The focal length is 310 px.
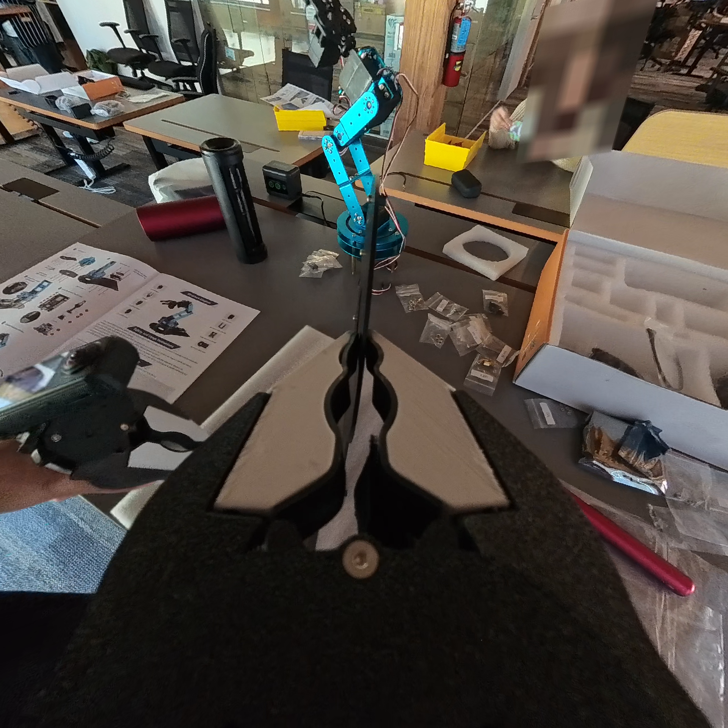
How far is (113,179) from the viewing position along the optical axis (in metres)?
2.895

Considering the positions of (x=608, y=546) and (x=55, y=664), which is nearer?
(x=55, y=664)

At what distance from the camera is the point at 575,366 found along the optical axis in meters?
0.354

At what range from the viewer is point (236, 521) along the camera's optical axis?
6.1cm

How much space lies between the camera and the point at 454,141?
1570mm

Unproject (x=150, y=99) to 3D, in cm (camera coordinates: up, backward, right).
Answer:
(194.8, -225.3, -157.6)

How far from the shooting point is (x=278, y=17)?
139.27 inches

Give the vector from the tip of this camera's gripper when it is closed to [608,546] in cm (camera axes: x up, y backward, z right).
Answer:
(-19.8, -15.5, 24.6)

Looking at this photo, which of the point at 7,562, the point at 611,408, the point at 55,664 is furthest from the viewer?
the point at 7,562

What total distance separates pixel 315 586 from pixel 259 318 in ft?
1.547

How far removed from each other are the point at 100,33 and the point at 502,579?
767.1cm

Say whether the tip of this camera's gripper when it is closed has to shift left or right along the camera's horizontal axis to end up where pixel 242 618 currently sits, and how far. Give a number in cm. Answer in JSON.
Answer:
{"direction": "left", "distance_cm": 1.7}

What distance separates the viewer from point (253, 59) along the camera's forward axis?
397.8cm

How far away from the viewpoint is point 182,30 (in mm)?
3847

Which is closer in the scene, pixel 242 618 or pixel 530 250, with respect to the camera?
pixel 242 618

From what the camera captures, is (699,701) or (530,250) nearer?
(699,701)

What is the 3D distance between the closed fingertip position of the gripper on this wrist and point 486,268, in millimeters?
484

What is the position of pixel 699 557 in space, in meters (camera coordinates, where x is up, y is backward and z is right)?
(-0.192, -0.303, 0.333)

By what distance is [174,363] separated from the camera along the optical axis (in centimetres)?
42.5

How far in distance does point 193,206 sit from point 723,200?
1.031 m

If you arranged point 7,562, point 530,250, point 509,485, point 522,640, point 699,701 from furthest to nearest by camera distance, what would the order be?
point 7,562 → point 530,250 → point 699,701 → point 509,485 → point 522,640

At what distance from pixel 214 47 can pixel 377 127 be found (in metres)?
1.706

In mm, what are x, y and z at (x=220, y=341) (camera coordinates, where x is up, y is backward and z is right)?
(33, -451, -212)

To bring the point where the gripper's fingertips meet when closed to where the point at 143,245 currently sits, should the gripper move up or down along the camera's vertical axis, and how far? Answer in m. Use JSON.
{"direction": "up", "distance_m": 0.209}

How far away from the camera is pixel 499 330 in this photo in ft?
1.584

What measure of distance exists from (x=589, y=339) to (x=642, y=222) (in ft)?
1.235

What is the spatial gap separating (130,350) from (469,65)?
424.9cm
